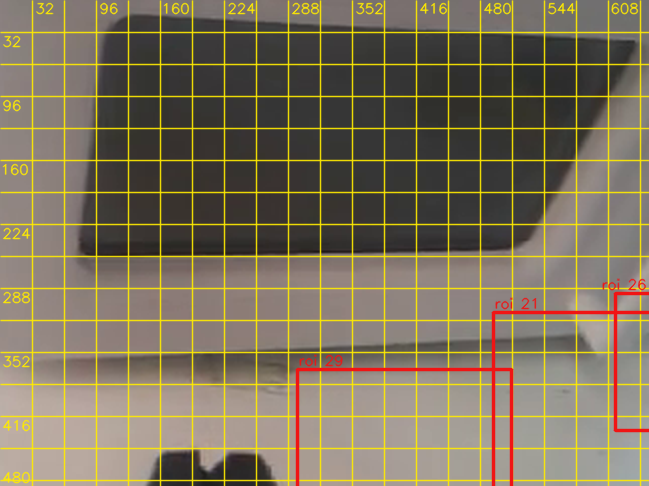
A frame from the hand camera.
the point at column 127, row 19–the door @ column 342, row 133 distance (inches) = 5
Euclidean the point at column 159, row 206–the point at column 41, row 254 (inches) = 2
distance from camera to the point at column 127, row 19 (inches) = 14
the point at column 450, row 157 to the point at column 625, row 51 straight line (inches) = 3
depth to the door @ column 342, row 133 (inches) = 17
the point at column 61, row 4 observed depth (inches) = 13
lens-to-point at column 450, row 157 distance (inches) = 19
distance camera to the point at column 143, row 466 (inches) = 18
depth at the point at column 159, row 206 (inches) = 17
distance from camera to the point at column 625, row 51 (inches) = 18
